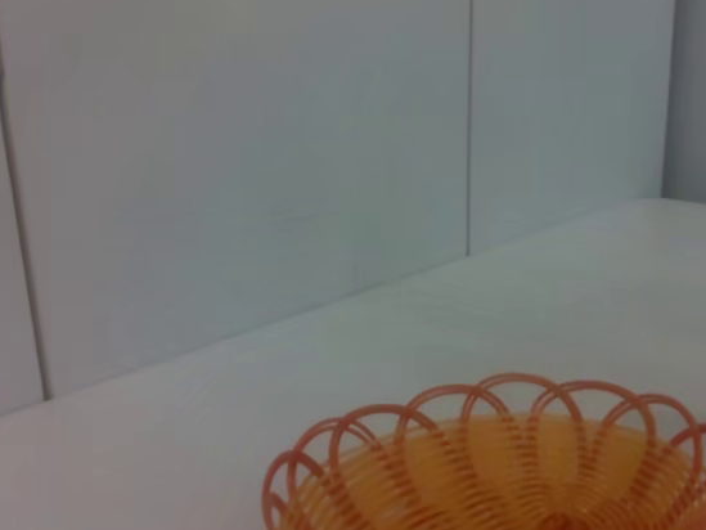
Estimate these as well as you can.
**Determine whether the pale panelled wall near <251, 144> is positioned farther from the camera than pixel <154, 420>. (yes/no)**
Yes.

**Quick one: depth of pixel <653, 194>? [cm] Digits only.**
94.0

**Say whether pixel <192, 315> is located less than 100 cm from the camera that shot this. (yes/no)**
Yes.

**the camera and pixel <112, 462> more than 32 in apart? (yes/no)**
No.

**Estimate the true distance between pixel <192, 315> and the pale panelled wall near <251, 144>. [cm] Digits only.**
11.9

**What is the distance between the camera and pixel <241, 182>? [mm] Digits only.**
516

